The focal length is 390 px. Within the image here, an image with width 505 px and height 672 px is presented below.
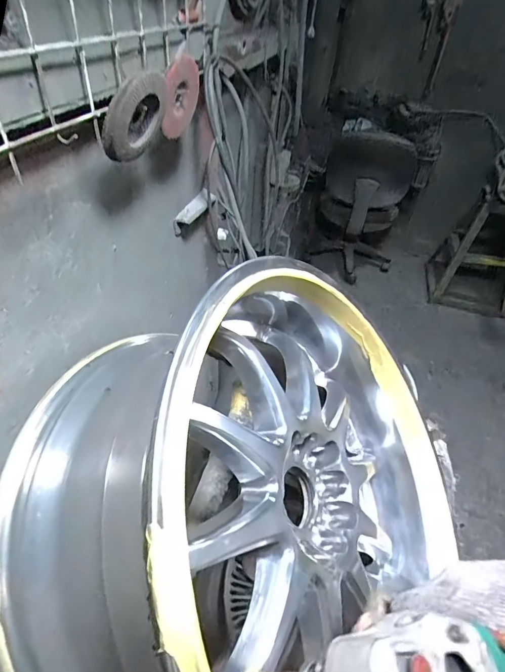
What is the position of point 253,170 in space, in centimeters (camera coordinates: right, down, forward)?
(0.2, -48.5, 113.7)

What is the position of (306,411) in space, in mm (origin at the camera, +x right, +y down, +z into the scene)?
(61, 85, 440)

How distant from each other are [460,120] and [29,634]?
1.84m

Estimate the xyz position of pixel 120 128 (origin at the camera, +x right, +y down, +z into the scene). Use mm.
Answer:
(-135, -212, 397)

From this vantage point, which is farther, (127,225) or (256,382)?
(127,225)

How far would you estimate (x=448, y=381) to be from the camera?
160.6 cm

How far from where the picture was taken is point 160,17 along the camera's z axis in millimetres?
457

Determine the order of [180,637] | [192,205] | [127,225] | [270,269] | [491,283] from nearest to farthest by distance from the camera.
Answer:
[180,637] < [270,269] < [127,225] < [192,205] < [491,283]

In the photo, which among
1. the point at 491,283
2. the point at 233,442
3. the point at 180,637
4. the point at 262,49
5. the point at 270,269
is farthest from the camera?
the point at 491,283

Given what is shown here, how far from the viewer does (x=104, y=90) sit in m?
0.40

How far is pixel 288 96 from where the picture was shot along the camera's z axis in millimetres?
1092

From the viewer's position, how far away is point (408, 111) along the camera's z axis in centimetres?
166.6

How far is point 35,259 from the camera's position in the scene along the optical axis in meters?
0.43

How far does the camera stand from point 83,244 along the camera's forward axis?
492 millimetres

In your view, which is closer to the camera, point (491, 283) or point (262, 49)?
point (262, 49)

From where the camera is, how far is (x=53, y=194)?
1.384 feet

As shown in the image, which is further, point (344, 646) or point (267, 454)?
point (267, 454)

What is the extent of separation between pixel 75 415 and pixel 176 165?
0.43 metres

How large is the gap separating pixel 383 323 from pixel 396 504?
4.710 feet

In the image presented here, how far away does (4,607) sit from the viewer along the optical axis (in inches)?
12.92

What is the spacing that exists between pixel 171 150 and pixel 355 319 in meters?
0.38

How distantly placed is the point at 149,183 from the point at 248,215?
0.67 m

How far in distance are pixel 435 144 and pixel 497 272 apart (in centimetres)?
65.6
